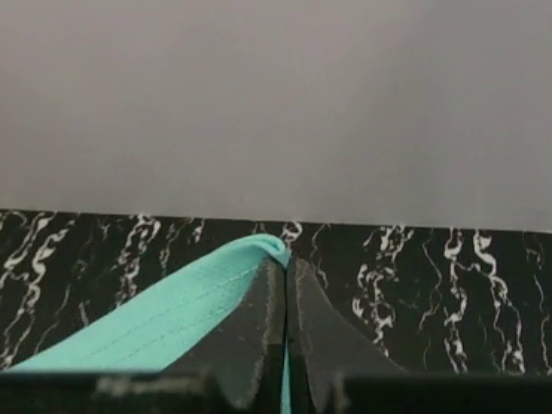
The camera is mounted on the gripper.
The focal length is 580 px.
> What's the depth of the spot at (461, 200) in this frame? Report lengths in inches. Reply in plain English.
The spot at (461, 200) sits 29.7 in from the camera.
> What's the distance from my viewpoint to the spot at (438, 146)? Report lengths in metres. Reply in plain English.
The camera sees the spot at (438, 146) at a depth of 0.694 m.
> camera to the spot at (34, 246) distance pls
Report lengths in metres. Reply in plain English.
Relative to the camera, the spot at (34, 246) sits at a depth of 0.845 m.
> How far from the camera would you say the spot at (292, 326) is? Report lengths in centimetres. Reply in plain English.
The spot at (292, 326) sits 10.1 cm from the camera.
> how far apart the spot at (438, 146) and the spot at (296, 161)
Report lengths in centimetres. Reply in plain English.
The spot at (296, 161) lies at a distance from the spot at (438, 146) of about 17.6 cm.
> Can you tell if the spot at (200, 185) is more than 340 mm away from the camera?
Yes.
